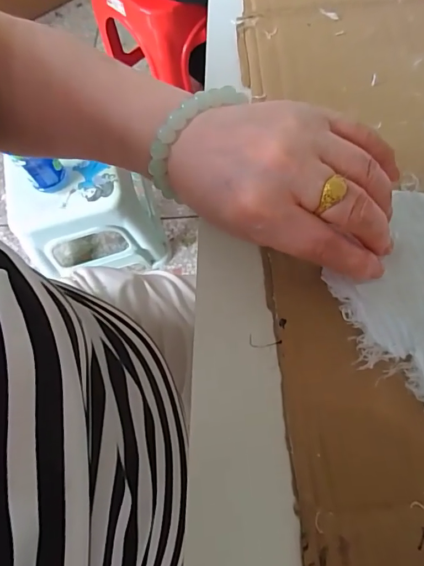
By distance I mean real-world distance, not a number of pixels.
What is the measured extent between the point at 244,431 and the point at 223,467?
0.034 metres

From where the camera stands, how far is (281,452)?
38.8cm

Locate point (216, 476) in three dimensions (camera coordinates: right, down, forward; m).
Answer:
(0.007, 0.163, 0.385)

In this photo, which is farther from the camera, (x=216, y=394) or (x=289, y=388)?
(x=216, y=394)

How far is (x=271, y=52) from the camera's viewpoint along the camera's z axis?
0.310m

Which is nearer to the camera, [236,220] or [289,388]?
[236,220]

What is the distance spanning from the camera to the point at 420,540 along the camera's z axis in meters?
0.192

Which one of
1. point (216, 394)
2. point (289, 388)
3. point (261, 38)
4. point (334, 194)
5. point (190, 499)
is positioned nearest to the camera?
point (334, 194)

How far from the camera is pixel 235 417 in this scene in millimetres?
407

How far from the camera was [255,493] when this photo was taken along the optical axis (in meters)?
0.372

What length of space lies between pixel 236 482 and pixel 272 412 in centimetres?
6.5

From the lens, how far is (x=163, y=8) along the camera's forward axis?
0.858 meters

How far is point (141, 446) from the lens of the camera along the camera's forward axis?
287 millimetres

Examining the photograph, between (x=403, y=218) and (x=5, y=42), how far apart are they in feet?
0.849

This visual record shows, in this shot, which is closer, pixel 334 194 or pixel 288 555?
pixel 334 194

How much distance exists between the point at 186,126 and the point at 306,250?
9.6cm

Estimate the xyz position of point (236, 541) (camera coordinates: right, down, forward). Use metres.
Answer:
(0.022, 0.198, 0.351)

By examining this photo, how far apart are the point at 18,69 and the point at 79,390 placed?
0.193 meters

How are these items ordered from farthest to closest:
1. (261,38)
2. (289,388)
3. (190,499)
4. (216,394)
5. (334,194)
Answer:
(216,394), (190,499), (261,38), (289,388), (334,194)

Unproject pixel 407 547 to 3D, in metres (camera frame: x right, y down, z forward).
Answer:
(0.088, 0.117, 0.193)

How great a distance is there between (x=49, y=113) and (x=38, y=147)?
0.121ft

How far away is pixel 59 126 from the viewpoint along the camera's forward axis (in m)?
0.264

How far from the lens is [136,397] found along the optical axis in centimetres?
29.5
